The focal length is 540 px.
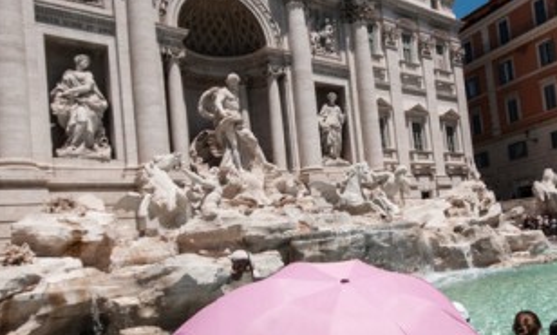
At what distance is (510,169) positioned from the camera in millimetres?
32690

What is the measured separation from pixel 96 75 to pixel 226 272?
10.5m

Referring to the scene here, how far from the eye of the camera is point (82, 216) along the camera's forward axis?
13.0m

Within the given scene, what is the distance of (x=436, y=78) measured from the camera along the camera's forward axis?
2892cm

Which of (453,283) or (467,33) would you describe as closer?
(453,283)

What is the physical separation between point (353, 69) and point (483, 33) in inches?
607

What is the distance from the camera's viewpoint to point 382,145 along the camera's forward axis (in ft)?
82.0

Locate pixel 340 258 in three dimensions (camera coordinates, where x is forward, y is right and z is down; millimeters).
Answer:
(12337, 1464, 2086)

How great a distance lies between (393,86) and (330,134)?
5.33 metres

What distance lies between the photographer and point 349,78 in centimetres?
2454

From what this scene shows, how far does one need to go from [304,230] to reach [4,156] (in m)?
7.85

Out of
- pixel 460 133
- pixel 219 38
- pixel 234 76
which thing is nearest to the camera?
pixel 234 76

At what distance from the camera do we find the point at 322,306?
181 cm

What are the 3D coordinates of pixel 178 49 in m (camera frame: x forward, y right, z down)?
(18.97, -3.19, -3.85)

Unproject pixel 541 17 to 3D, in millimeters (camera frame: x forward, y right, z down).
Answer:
(30804, 15629, -8948)

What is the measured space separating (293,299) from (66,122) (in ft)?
52.1

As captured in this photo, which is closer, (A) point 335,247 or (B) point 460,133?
(A) point 335,247

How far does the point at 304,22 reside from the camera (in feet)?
73.4

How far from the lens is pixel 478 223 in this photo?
1609 cm

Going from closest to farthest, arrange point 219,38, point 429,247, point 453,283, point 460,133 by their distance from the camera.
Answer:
point 453,283 < point 429,247 < point 219,38 < point 460,133

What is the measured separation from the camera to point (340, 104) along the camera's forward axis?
2434cm

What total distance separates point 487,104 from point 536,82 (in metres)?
4.15

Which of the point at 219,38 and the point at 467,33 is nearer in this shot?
the point at 219,38
